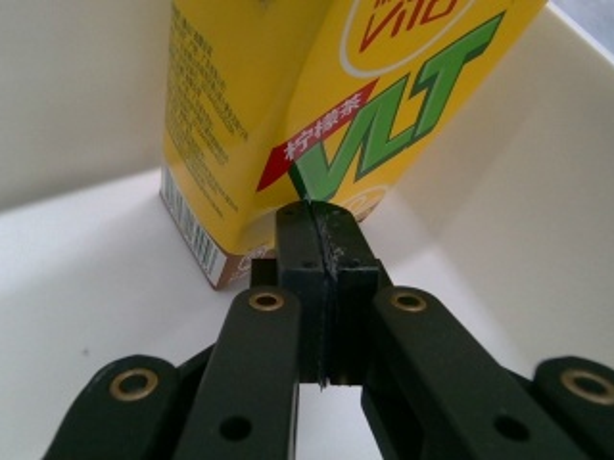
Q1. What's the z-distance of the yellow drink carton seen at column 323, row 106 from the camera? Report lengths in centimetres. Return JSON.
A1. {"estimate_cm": 7.5}

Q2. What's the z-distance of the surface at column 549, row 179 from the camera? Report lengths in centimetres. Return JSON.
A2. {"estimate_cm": 12.5}

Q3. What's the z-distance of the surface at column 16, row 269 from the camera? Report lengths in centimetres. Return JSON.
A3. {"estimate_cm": 11.5}

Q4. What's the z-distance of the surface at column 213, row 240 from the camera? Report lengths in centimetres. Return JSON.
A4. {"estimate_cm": 10.4}

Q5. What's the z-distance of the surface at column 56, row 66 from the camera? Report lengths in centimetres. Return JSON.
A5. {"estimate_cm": 9.7}

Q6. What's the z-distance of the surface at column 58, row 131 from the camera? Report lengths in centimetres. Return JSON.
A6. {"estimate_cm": 11.2}

